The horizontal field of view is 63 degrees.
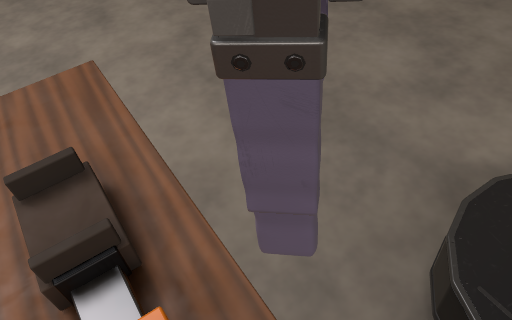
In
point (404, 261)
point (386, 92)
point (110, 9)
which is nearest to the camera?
point (404, 261)

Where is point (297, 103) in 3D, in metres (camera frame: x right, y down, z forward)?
(0.011, -0.015, 0.111)

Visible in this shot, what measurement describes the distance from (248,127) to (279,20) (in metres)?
0.03

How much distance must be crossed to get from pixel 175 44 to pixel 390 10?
1094mm

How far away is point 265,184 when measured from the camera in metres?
0.14

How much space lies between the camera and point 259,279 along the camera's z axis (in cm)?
119.7

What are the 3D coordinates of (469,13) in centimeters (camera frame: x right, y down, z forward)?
(103.5, -71.0, 204.1)

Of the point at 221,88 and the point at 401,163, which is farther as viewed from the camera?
the point at 221,88

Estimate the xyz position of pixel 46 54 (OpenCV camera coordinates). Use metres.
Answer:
(-1.062, -0.535, 2.134)

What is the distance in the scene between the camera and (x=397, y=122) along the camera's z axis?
5.174 feet

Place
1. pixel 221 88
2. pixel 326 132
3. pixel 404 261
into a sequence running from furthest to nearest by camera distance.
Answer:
pixel 221 88, pixel 326 132, pixel 404 261

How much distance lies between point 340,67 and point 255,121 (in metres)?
1.80

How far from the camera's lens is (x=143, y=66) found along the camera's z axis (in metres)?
1.98

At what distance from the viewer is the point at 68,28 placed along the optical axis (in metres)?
2.30

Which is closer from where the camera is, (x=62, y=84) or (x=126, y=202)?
(x=126, y=202)

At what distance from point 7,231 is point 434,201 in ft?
4.03

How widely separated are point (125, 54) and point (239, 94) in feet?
6.95

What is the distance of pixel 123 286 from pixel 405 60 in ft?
5.82

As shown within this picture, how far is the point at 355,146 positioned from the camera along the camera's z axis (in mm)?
1513

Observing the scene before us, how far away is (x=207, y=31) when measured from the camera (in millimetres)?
2146

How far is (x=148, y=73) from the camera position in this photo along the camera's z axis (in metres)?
1.94

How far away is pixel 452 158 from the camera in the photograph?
4.709 ft

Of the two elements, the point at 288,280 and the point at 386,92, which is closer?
the point at 288,280
